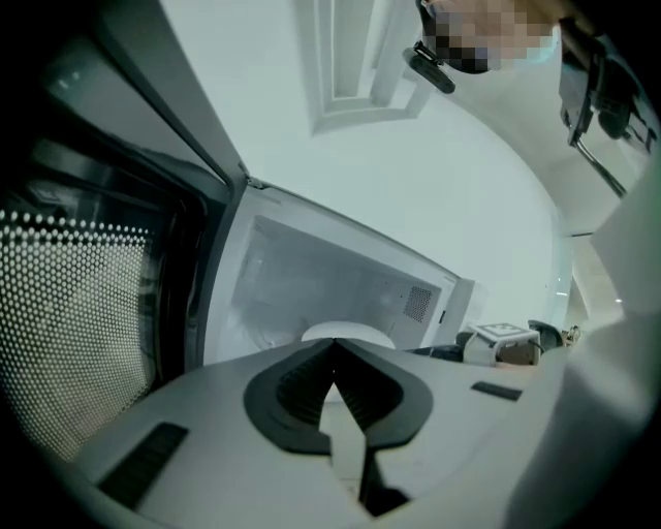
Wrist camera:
Which one is deeper in the image, pixel column 355, row 226 or pixel column 458, row 283? Answer: Pixel column 458, row 283.
Please tell me the depth of pixel column 240, row 223 as seen from the camera. Answer: 12.9cm.
Find the depth of pixel column 396, row 310. Answer: 29.1cm.
Less than 4cm between the lens and pixel column 225, row 187? Return a boolean. Answer: False
